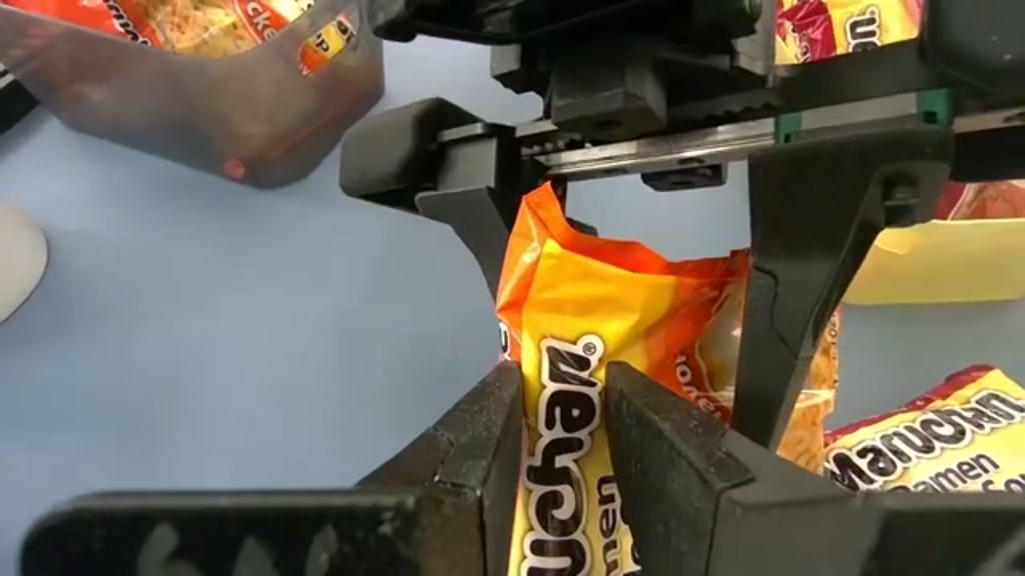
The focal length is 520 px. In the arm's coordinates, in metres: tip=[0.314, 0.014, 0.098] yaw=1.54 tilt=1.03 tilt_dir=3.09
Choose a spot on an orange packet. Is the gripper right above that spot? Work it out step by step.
Orange packet: pixel (623, 320)
Spot straight below the gripper: (565, 383)
Gap right in the picture ≈ 0.011 m
Gap up in the picture ≈ 0.008 m
Picture right, in the arm's axes = (cos(yaw), sin(yaw)) = (cos(1.54), sin(1.54)) = (0.031, 1.000)
Picture up, in the arm's axes = (-sin(yaw), cos(yaw)) = (-1.000, 0.031)
Move = gap right · picture right + gap up · picture up = 0.011 · (0.031, 1.000) + 0.008 · (-1.000, 0.031) = (-0.008, 0.011) m
Goal = tip + move = (0.314, 0.014) + (-0.008, 0.011) = (0.306, 0.025) m
Length of the move = √((-0.008)² + 0.011²) = 0.014 m
Lined up (within 0.02 m)? 0.014 < 0.02, so yes
